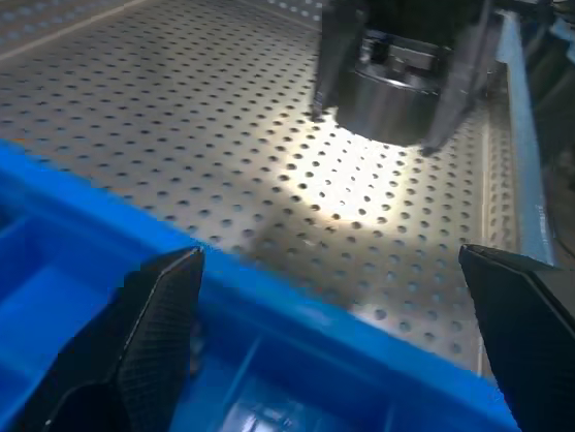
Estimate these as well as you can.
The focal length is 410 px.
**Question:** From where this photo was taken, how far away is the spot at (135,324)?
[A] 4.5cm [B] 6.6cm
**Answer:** B

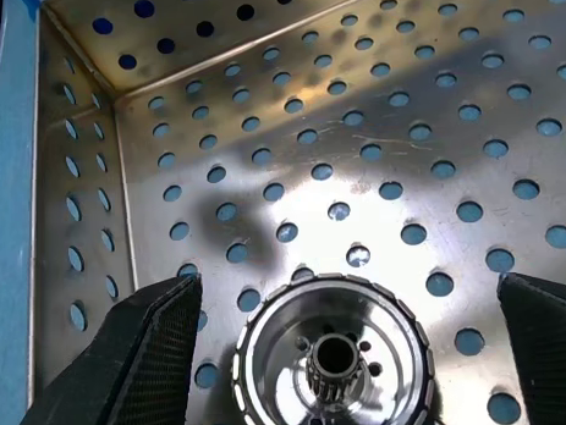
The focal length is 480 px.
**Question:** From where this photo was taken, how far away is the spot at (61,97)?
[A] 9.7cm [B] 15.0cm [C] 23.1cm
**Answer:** B

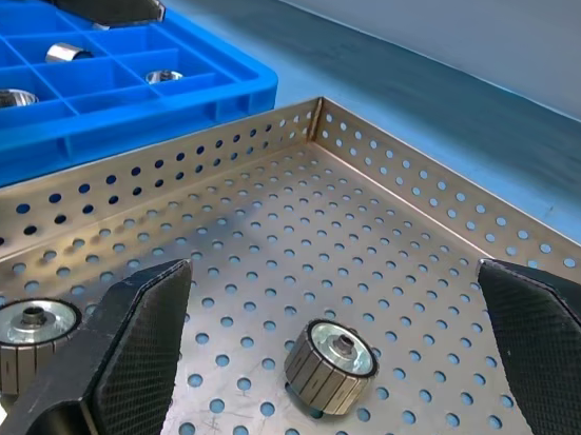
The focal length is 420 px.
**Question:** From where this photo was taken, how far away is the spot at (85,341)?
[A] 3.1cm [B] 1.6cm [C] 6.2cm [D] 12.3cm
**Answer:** C

